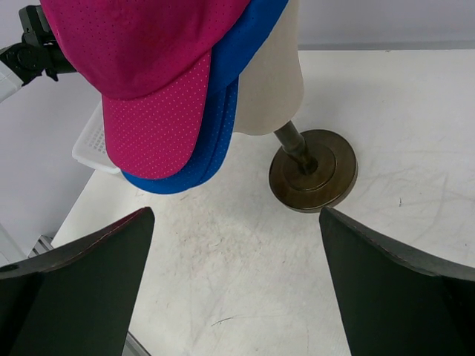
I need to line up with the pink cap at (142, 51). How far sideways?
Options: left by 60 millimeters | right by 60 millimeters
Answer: left by 60 millimeters
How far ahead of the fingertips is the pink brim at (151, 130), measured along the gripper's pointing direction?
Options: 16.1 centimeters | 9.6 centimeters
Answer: 9.6 centimeters
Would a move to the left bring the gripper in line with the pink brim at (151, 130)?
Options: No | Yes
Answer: Yes
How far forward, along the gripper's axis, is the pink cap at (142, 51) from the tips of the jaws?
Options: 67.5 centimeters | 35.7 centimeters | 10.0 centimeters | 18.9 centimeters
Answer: 10.0 centimeters
